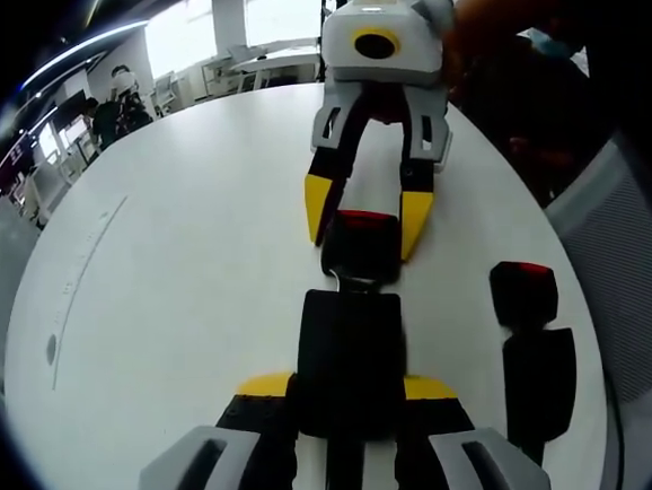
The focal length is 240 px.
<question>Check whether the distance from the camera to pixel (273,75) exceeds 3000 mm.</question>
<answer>No</answer>
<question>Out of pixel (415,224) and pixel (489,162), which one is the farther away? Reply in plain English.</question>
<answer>Depth comparison of pixel (415,224) and pixel (489,162): the farther is pixel (489,162).</answer>
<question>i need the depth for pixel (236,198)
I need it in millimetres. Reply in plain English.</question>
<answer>The distance between the lens and pixel (236,198) is 223 mm.</answer>
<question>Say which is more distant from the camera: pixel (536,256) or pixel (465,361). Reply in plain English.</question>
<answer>Of pixel (536,256) and pixel (465,361), the one farther from the camera is pixel (536,256).</answer>
